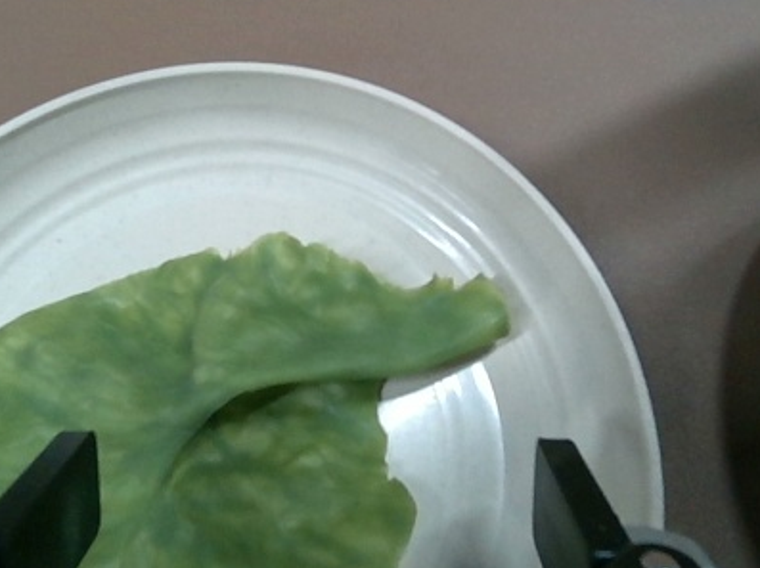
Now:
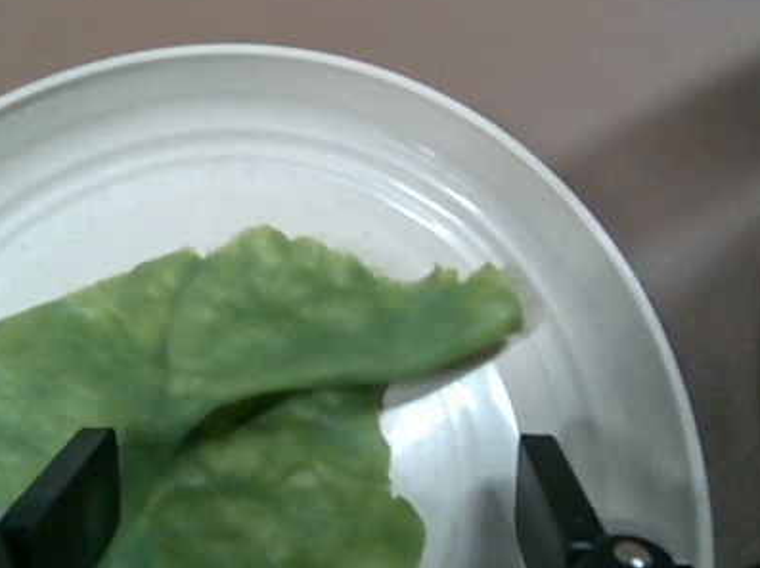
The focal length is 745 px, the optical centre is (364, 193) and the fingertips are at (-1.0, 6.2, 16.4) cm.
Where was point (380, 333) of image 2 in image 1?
[382, 334]
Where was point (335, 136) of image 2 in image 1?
[346, 150]
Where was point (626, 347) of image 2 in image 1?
[600, 355]
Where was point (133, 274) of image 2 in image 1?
[159, 270]
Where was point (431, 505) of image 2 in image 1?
[421, 486]
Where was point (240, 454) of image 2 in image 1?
[253, 435]
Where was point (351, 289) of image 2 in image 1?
[357, 293]
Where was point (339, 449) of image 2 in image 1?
[342, 434]
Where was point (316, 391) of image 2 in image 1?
[323, 382]
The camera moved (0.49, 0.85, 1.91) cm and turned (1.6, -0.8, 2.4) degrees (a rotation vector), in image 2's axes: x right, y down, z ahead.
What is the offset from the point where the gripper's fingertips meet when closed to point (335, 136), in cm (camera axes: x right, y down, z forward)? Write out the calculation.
Same point in image 1: (346, 150)
Lens distortion: small
With the camera's turn undone = (346, 150) rotated by (-1.6, 0.8, -2.4) degrees = (355, 171)
Shift in y = 171 − 136 = 35 px
Pixels from centre = 171 − 193 = -22 px
Depth = (focal length × move down − pixels from centre × move ahead) ÷ shift = (745 × 0.85 − (-22) × 1.91) ÷ 35 = (633.25 − (-42.02)) ÷ 35 = 675.27 ÷ 35 = 19.3 cm
Right of the camera = (x − centre x) × depth ÷ focal length = (335 − 364) × 19.3 ÷ 745 = -0.8 cm
Down from the camera = (y − centre y) × depth ÷ focal length = (136 − 193) × 19.3 ÷ 745 = -1.5 cm
Offset = (right, down, depth) − fingertips = (-0.8, -1.5, 19.3) − (-1.0, 6.2, 16.4) = (0.2, -7.7, 2.9) cm
Between the fingers? no
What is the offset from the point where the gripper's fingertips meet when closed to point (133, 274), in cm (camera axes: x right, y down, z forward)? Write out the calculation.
Same point in image 1: (159, 270)
Lens distortion: small
With the camera's turn undone = (159, 270) rotated by (-1.6, 0.8, -2.4) degrees = (173, 299)
Shift in x = 173 − 133 = 40 px
Pixels from centre = 173 − 364 = -191 px
Depth = (focal length × move right − pixels from centre × move ahead) ÷ shift = (745 × 0.49 − (-191) × 1.91) ÷ 40 = (365.05 − (-364.81)) ÷ 40 = 729.86 ÷ 40 = 18.2 cm
Right of the camera = (x − centre x) × depth ÷ focal length = (133 − 364) × 18.2 ÷ 745 = -5.6 cm
Down from the camera = (y − centre y) × depth ÷ focal length = (274 − 193) × 18.2 ÷ 745 = 2.0 cm
Offset = (right, down, depth) − fingertips = (-5.6, 2.0, 18.2) − (-1.0, 6.2, 16.4) = (-4.6, -4.2, 1.8) cm
Between the fingers? no
